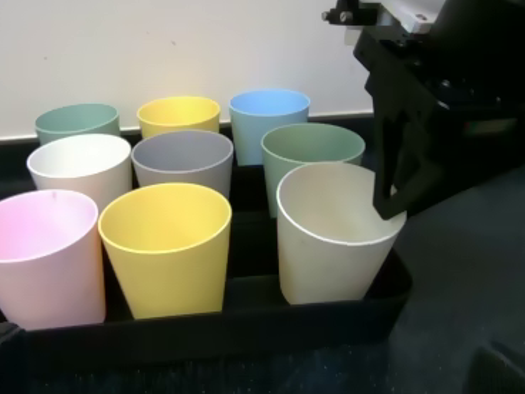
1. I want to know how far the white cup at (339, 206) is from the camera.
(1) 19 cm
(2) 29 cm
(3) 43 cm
2
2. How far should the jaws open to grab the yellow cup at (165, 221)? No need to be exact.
7 cm.
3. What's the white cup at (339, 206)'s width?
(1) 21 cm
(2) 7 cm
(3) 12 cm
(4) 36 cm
2
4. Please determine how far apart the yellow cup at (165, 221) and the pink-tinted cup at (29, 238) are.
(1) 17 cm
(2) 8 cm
2
